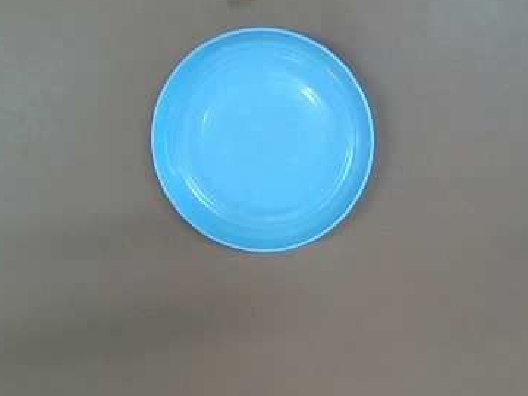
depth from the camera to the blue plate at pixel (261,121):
51.5cm.
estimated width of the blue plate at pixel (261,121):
19.7cm.
